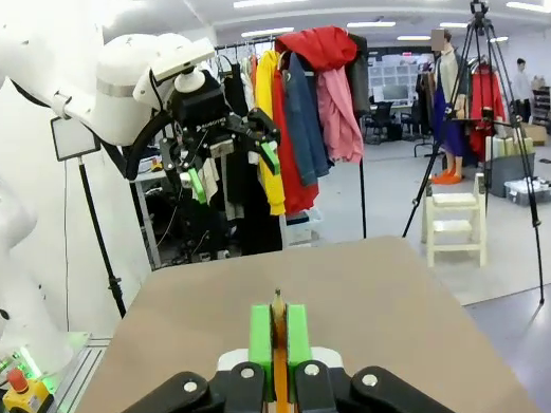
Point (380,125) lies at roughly 5668 millimeters from the camera.
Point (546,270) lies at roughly 2106 millimeters from the camera.
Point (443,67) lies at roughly 3811 millimeters from the camera.
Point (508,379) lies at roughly 390 millimeters from the camera.
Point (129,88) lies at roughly 509 millimeters from the camera.
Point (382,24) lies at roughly 5295 millimeters from the camera.
